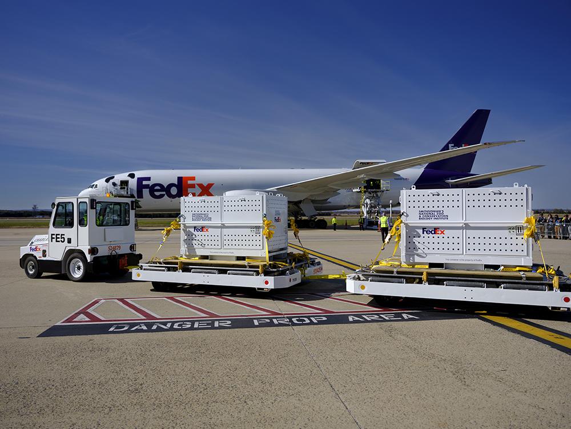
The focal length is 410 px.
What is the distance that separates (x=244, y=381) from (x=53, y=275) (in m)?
10.7

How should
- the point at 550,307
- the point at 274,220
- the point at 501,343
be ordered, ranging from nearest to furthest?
1. the point at 501,343
2. the point at 550,307
3. the point at 274,220

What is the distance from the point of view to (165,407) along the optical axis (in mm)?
3996

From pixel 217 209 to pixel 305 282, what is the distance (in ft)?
10.7

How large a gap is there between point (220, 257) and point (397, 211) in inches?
1701

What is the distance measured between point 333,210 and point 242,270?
29735 millimetres

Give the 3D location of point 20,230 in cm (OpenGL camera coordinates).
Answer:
(-2496, -153, -3872)

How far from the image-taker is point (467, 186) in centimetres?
3584

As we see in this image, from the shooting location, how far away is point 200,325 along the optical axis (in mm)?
6844

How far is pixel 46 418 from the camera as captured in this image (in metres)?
3.80

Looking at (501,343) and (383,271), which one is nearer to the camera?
(501,343)

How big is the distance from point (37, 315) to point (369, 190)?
102ft

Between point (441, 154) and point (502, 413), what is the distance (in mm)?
22117

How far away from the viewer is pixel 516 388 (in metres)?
4.35

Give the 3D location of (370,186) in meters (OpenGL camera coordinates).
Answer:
(7.33, 2.44, -35.56)

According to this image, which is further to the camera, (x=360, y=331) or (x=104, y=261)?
(x=104, y=261)

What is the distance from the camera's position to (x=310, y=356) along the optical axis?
5355mm

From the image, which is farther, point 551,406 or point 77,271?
point 77,271

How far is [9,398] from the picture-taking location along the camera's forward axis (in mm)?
4203

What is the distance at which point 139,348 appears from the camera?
5688mm

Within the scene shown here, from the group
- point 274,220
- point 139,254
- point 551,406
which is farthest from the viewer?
point 139,254

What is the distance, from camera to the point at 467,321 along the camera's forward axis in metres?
7.03

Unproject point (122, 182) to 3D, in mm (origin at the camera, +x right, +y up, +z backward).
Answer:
(-13173, 2607, -33250)
